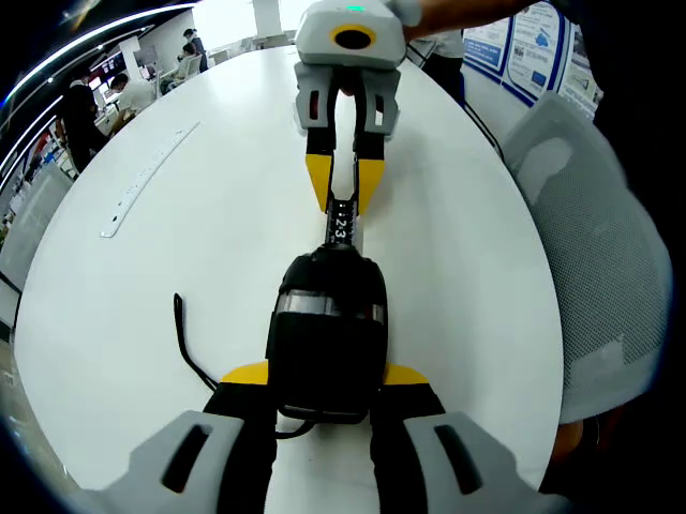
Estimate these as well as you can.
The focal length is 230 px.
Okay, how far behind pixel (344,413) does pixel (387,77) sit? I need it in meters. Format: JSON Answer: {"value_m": 0.058}
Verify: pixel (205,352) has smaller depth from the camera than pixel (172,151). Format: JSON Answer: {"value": true}
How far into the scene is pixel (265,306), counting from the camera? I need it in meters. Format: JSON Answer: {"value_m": 0.171}
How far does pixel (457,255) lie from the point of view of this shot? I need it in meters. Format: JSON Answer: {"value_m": 0.190}
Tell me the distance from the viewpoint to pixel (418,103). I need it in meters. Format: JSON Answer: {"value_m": 0.373}
